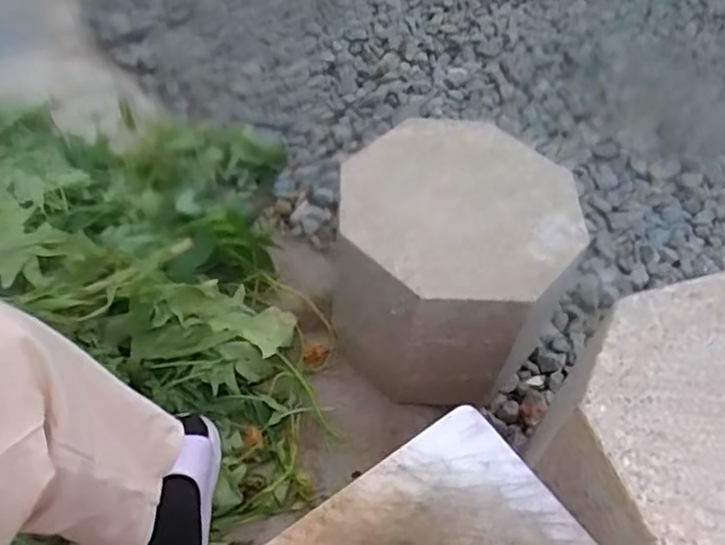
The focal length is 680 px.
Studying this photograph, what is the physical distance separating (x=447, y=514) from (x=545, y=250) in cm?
36.9

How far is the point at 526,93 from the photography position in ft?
4.551

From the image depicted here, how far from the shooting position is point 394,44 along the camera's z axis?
1.445 metres

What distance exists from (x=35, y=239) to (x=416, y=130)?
1.584 ft

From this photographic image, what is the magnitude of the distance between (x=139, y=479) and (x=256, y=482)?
0.798ft

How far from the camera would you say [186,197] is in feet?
3.233

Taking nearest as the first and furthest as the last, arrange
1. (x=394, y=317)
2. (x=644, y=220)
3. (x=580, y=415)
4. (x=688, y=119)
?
(x=580, y=415) → (x=394, y=317) → (x=644, y=220) → (x=688, y=119)

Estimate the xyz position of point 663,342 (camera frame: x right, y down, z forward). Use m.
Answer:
(0.243, 0.057, 0.550)

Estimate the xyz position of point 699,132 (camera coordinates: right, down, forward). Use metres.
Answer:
(0.644, -0.267, 1.299)

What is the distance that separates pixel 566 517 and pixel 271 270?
602 millimetres

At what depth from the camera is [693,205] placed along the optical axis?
1.190 metres

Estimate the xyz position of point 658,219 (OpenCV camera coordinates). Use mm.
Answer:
(508, -90, 1168)

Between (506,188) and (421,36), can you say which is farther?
(421,36)

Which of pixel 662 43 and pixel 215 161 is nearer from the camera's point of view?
pixel 215 161

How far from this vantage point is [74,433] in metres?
0.493

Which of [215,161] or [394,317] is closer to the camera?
[394,317]

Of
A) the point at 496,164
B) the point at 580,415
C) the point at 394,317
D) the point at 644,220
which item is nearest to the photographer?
the point at 580,415

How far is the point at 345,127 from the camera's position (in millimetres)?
1304

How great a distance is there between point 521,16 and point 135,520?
141.2cm

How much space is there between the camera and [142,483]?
613 mm

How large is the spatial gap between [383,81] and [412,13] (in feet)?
0.803

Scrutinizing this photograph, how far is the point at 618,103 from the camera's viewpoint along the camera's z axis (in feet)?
4.531

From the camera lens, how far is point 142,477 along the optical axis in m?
0.609
